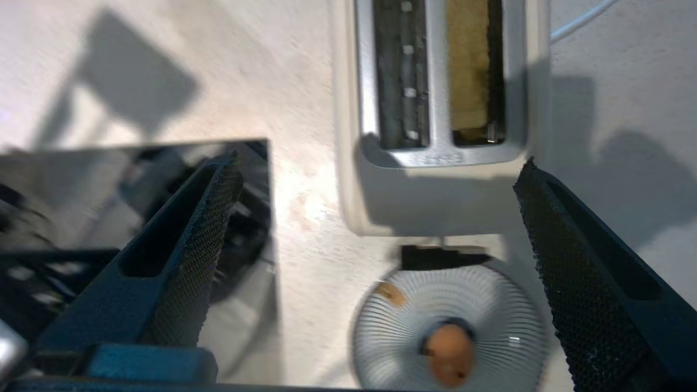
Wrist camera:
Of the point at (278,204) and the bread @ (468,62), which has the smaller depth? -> the bread @ (468,62)
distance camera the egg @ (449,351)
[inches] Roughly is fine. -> 15 inches
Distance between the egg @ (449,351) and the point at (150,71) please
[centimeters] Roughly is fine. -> 42 centimeters
